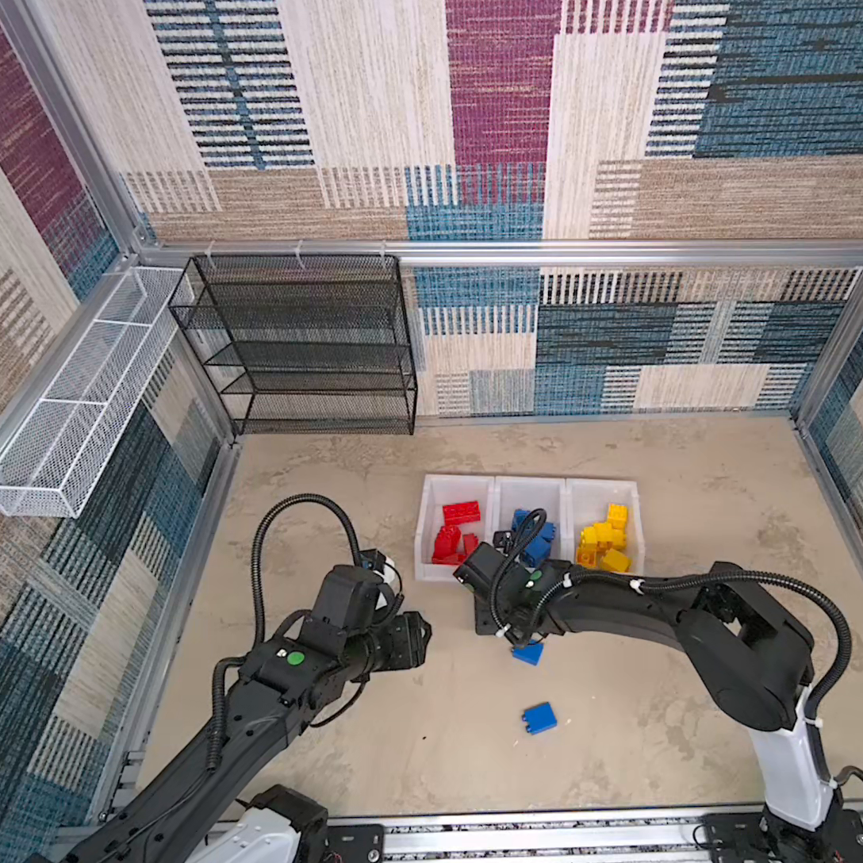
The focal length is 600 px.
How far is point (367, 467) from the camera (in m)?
1.160
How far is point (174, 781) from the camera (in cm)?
46.5
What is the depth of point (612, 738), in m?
0.841
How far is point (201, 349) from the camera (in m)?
1.114
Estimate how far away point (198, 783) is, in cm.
46.7
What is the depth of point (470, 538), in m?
1.017
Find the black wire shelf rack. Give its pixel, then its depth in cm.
(292, 344), 111.8 cm
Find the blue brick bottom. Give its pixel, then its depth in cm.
(538, 719), 85.2 cm
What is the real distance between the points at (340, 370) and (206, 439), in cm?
30.4
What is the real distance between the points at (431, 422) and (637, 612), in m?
0.777
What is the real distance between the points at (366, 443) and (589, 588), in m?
0.691
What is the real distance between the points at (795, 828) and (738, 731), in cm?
21.2
